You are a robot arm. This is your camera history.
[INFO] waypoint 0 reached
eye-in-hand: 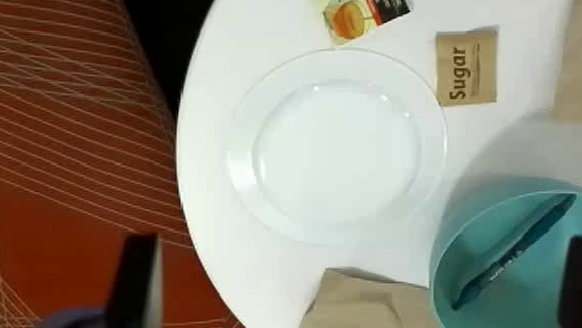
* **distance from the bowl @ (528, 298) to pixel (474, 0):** 28.2 cm.
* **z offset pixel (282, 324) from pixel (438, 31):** 12.5 cm.
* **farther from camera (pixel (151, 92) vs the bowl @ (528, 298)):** Pixel (151, 92).
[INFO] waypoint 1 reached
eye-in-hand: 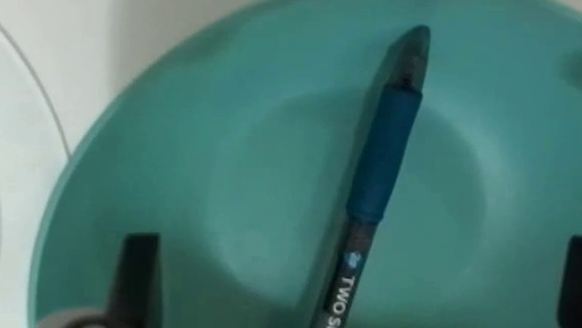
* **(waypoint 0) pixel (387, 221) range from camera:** 67.6 cm.
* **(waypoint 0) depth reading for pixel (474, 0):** 59.2 cm.
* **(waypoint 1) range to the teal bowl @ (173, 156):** 20.0 cm.
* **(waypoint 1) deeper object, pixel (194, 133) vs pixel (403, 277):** Pixel (403, 277).
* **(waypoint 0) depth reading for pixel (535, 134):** 65.1 cm.
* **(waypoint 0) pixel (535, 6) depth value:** 59.8 cm.
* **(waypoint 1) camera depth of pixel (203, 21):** 21.5 cm.
